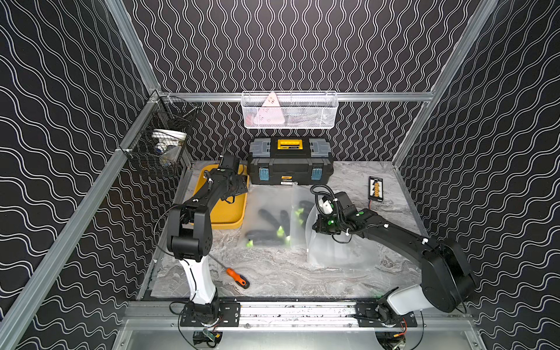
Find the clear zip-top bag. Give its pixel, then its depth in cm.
(266, 223), 97.5 cm
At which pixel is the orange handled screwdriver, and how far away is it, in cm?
(239, 279), 80.8 cm
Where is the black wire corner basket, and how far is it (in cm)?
(158, 139), 90.3 cm
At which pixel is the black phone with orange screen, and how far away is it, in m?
(375, 184), 1.109 m
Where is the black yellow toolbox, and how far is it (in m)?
(282, 162), 0.999 m
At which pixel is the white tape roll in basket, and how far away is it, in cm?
(164, 137), 80.8 cm
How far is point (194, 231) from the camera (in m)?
0.517
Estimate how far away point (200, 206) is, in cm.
54.1
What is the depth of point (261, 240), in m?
0.900
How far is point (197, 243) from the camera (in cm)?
51.8
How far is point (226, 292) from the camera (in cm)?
81.3
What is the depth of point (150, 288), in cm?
84.4
